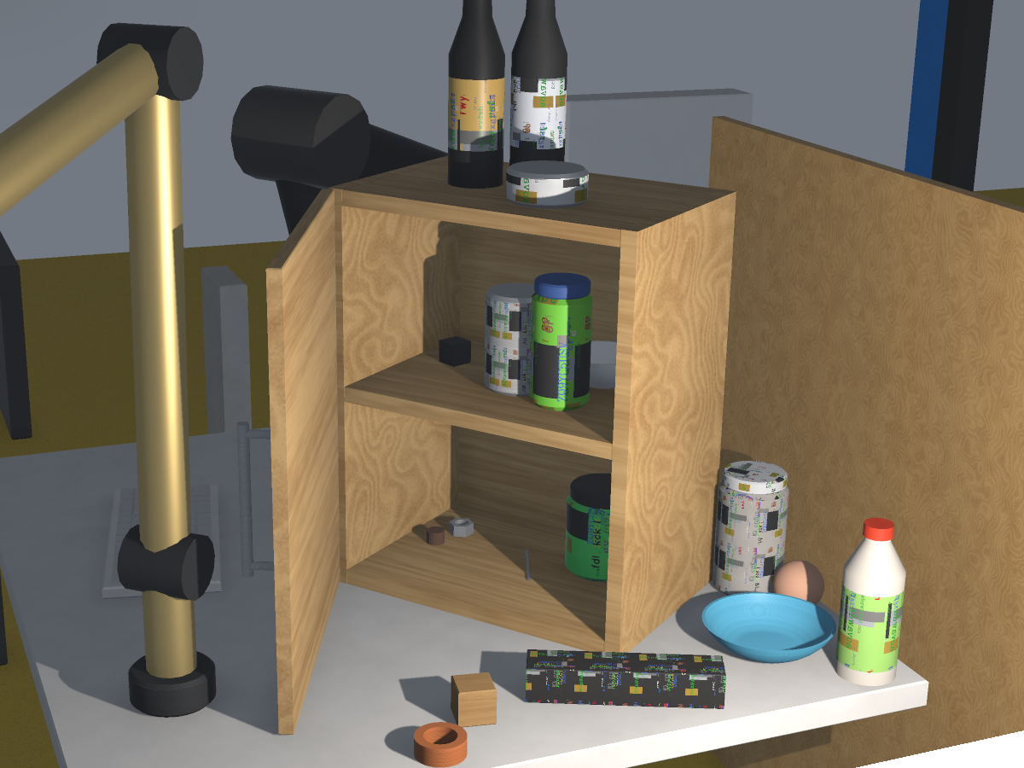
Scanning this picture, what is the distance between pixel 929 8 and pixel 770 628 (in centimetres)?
337.5

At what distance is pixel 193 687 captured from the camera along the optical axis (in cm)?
159.7

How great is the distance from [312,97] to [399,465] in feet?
1.428

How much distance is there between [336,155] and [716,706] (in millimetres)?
749

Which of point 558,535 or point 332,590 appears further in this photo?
point 558,535

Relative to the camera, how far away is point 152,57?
4.668 feet

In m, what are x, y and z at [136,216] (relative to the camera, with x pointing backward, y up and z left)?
(-1.477, 0.149, 0.334)

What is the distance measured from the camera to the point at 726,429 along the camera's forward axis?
259.8 cm

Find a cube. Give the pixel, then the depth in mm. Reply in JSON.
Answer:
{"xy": [455, 351], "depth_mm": 1896}

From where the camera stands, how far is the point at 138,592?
1849 millimetres

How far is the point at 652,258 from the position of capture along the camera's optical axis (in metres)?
1.629

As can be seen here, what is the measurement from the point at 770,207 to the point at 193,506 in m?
0.938

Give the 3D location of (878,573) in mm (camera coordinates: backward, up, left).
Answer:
(-1654, -188, -364)

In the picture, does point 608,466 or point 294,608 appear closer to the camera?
point 294,608

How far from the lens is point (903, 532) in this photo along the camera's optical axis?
218.6cm

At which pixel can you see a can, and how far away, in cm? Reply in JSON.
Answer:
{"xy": [547, 184], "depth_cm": 167.3}

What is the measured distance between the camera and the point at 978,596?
205.2cm

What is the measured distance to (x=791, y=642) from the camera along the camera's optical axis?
5.797 ft

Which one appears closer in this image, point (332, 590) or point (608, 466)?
point (332, 590)
